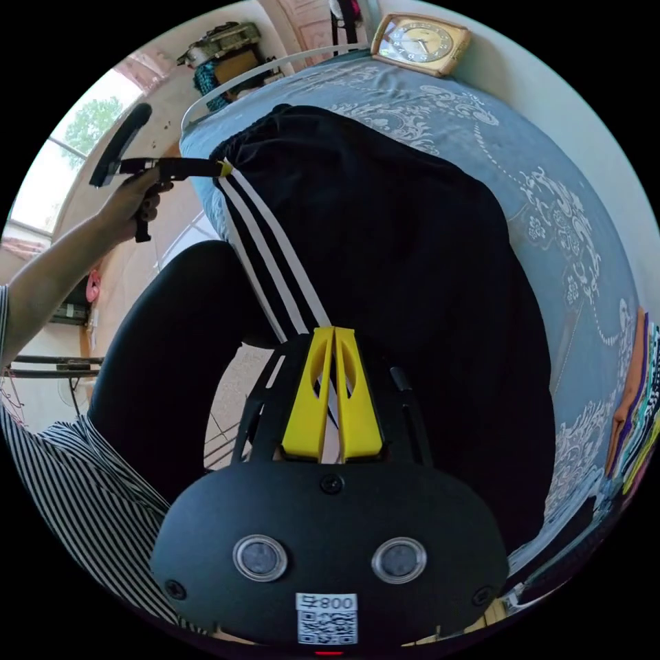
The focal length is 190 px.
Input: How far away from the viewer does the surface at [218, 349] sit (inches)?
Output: About 9.8 in from the camera.
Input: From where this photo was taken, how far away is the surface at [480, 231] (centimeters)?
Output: Approximately 17.9 cm.
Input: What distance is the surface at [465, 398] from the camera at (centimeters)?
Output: 17.9 cm.
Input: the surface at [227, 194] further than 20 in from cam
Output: no
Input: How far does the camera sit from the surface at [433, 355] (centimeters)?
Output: Depth: 18.7 cm.
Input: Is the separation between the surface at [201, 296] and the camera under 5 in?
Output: no
